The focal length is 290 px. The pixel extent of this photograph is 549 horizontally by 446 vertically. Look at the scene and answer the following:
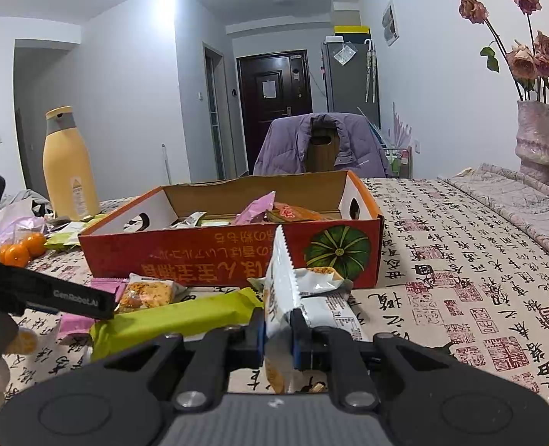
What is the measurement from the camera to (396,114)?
2145 millimetres

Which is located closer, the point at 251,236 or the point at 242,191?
the point at 251,236

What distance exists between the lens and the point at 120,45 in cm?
235.8

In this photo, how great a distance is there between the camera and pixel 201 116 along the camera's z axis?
3127 millimetres

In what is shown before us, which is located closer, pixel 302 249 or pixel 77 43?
pixel 302 249

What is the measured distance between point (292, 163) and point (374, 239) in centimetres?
102.2

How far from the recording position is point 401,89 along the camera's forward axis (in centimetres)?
191.7

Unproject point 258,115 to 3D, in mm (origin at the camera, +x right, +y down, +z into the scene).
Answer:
(-266, -1824, 4605)

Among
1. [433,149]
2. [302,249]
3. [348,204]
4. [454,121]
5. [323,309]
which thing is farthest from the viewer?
[433,149]

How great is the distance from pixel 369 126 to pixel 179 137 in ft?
6.838

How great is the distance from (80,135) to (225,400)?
0.782 metres

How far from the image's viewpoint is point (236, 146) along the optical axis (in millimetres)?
4411

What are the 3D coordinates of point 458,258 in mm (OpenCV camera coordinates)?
(214, 37, 283)

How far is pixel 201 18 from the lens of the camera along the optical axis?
9.524 feet

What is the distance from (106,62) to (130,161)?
4.081 ft

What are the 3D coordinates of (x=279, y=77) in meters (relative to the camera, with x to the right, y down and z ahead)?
(0.078, -2.432, 4.346)

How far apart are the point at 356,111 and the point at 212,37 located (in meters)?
2.276

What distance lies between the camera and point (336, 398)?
5.3cm

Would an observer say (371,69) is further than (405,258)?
Yes

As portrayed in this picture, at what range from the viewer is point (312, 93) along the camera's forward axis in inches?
172.65

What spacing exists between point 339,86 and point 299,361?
10.327 ft

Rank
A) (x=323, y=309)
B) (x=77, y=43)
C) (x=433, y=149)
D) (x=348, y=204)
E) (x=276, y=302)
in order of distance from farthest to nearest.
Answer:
(x=77, y=43) → (x=433, y=149) → (x=348, y=204) → (x=323, y=309) → (x=276, y=302)

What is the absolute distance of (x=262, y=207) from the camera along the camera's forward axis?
303mm
